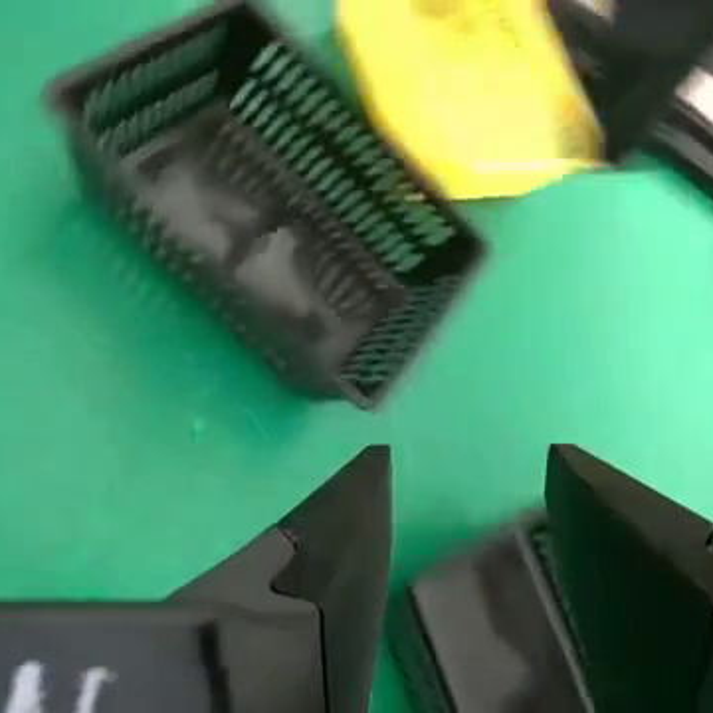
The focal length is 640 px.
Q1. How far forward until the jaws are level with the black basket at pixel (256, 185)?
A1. 20.5cm

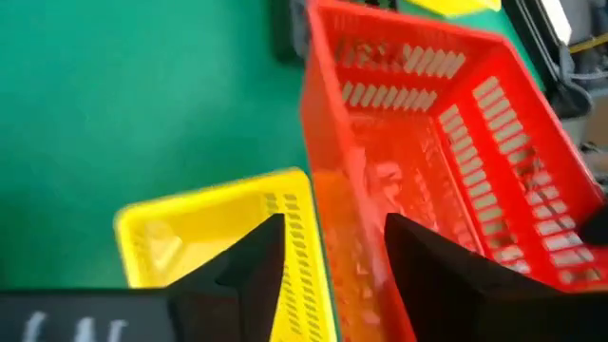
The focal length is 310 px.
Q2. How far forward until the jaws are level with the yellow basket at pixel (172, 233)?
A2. 8.7cm

